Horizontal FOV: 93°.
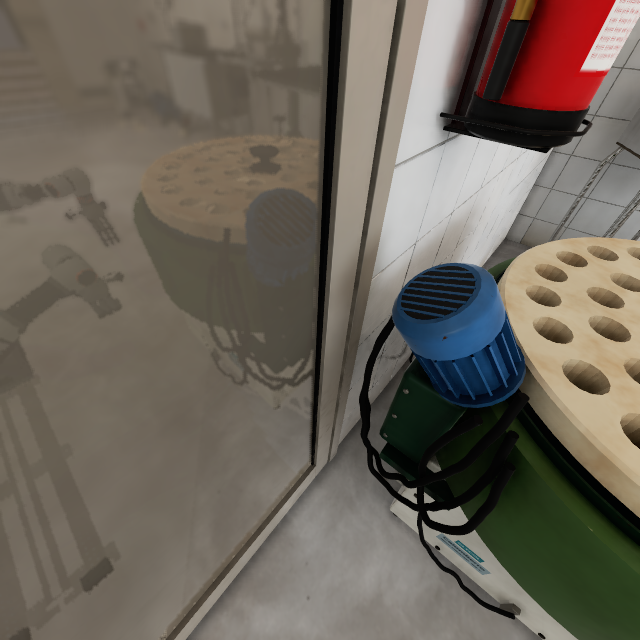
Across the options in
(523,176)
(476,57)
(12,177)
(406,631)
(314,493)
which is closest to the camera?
(12,177)

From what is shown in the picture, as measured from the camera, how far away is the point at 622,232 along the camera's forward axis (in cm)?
191.8

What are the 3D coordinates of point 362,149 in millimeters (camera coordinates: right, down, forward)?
(48, -194, 341)

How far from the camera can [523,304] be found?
555mm

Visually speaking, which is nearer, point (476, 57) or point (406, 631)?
point (476, 57)

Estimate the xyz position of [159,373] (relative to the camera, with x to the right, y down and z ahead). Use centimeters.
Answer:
(-15.7, 5.2, 29.2)

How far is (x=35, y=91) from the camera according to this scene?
5.67 inches

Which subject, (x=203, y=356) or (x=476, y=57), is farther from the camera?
(x=476, y=57)

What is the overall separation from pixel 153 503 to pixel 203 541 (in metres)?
0.286

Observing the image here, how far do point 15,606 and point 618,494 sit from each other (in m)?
0.681

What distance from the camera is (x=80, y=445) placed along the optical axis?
262mm

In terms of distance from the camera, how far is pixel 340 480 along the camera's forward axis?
3.598 ft

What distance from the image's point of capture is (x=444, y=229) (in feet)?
2.692

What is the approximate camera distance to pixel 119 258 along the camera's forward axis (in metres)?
0.211

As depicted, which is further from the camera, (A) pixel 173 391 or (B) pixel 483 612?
(B) pixel 483 612

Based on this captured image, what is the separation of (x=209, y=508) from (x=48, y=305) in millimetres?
496

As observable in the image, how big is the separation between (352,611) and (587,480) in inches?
31.93

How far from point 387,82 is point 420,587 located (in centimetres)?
122.8

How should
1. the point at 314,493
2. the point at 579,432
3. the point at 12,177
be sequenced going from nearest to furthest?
the point at 12,177 < the point at 579,432 < the point at 314,493

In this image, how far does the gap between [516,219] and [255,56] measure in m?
2.573

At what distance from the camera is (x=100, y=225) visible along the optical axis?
0.192 meters

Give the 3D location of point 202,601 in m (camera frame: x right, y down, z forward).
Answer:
(-0.301, 0.722, 0.768)

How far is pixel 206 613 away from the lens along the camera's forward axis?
84.5 centimetres
